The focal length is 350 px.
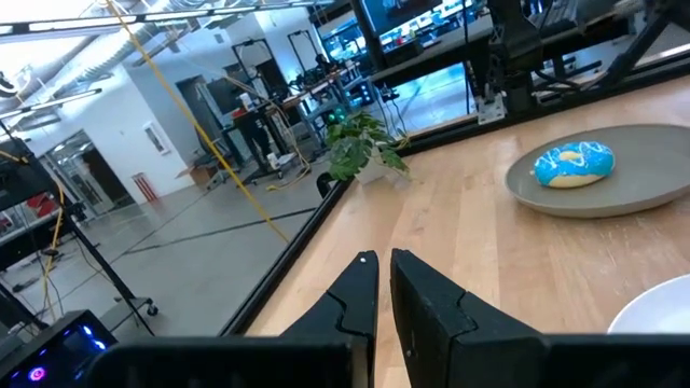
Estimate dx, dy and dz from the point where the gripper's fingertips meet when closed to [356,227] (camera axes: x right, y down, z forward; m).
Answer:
(0.004, 0.031, 0.463)

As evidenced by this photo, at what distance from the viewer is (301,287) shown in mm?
485

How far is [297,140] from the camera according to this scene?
185.26 inches

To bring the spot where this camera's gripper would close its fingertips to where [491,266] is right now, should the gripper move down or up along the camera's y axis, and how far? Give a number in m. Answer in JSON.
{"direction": "down", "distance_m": 0.053}

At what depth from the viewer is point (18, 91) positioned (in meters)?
4.404

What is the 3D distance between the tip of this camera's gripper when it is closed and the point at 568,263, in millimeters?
287

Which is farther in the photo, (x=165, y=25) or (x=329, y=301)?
(x=165, y=25)

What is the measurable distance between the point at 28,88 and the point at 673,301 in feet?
20.461

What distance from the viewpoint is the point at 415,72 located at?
123.3 centimetres

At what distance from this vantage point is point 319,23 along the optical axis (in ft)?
14.578

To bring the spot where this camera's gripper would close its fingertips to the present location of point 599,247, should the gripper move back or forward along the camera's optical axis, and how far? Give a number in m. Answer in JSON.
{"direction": "forward", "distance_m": 0.209}

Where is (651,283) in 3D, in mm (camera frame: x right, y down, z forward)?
(234, 67, 266)

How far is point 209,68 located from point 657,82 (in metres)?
5.363

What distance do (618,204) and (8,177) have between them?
9.276 ft

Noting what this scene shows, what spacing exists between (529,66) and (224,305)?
86.55 inches

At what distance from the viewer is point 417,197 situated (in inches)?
22.57

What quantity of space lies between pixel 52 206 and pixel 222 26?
3.661m

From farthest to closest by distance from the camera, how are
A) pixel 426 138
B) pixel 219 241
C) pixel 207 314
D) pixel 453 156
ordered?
1. pixel 219 241
2. pixel 207 314
3. pixel 426 138
4. pixel 453 156

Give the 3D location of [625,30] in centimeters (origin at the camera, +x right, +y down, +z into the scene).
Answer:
(73.9, -44.4, 91.9)

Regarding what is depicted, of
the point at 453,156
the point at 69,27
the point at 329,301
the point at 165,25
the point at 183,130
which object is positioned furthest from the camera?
the point at 183,130

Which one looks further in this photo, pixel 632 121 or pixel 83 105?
pixel 83 105

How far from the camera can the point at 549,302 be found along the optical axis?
291 mm

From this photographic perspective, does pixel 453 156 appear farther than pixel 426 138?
No

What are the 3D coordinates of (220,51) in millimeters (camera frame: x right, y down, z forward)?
(-1833, -2103, 4991)

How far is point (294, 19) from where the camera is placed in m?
4.754

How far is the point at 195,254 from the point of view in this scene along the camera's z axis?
3292mm

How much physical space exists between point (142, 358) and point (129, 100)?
6.050 meters
